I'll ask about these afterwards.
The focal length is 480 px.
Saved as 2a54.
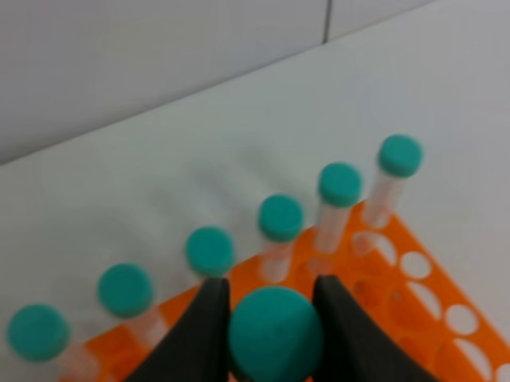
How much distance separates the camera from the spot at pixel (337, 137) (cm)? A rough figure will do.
Approximately 38 cm.

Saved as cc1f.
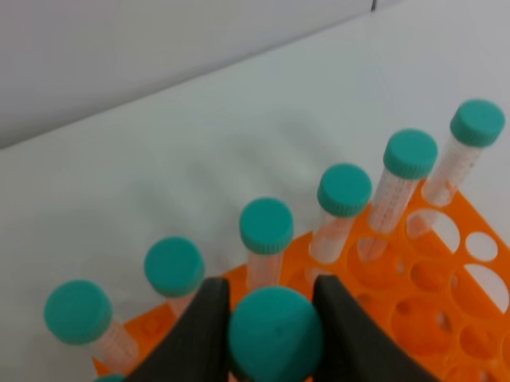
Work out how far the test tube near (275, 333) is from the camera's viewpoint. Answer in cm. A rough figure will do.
Approximately 10 cm.

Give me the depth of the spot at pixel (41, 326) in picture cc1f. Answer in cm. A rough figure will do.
Approximately 27 cm.

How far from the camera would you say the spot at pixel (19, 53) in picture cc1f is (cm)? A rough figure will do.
Approximately 31 cm.

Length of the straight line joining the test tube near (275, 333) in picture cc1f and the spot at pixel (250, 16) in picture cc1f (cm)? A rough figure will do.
Approximately 32 cm.

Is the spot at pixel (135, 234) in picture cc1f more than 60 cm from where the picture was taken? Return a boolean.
False

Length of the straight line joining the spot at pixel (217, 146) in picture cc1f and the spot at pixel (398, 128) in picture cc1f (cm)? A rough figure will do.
Approximately 13 cm.

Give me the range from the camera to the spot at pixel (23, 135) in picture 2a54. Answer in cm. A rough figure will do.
Approximately 37 cm.

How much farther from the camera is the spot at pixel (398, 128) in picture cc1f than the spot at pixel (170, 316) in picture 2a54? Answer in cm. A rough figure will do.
9 cm.

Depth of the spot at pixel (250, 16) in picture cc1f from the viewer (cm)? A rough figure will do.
Approximately 37 cm.

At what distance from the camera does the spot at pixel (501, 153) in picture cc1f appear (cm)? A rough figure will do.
Approximately 32 cm.

